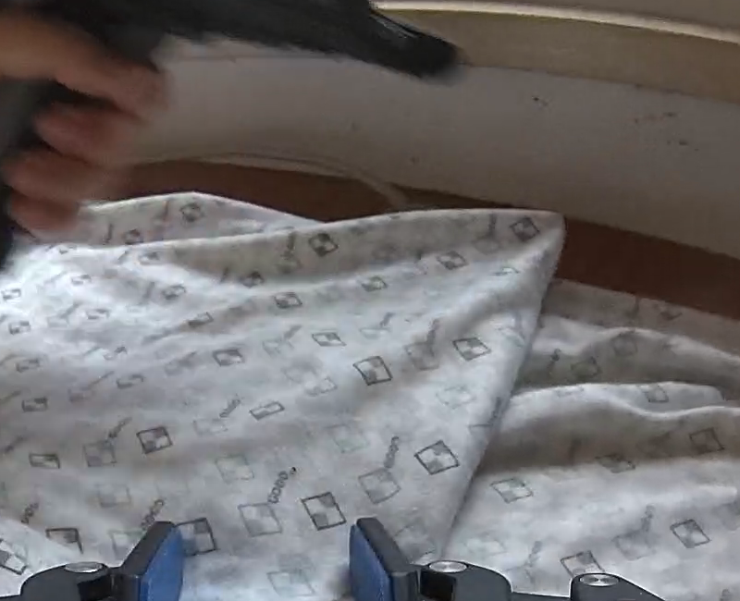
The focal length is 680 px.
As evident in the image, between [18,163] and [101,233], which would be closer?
[18,163]

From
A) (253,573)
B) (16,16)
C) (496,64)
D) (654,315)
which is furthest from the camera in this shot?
(496,64)

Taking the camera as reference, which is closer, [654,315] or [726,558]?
[726,558]

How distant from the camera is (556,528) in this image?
0.514ft

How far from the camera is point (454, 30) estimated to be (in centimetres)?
30.1

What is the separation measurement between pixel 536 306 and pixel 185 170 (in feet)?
0.889

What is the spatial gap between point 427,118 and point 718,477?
24.1 centimetres

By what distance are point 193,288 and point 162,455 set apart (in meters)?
0.100

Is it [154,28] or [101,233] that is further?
[101,233]

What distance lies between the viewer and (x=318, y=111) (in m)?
0.382

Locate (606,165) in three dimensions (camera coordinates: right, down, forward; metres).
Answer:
(0.116, -0.067, 0.317)

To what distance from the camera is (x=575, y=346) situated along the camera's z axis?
21.7 cm

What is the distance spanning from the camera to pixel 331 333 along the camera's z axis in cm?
19.8

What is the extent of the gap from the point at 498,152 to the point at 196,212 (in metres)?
0.153

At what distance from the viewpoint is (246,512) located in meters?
0.140

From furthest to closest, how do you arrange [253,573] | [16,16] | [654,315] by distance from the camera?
[654,315] > [16,16] > [253,573]

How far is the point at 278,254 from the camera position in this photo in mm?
263

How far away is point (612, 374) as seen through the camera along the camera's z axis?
21.0 cm

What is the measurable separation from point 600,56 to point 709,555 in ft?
0.687

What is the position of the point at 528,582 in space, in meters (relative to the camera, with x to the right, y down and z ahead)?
(0.037, 0.062, 0.143)

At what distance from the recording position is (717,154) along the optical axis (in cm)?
28.8

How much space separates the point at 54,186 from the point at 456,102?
21.1 cm

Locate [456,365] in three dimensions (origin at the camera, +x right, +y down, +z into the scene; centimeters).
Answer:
(2.5, 1.8, 19.7)
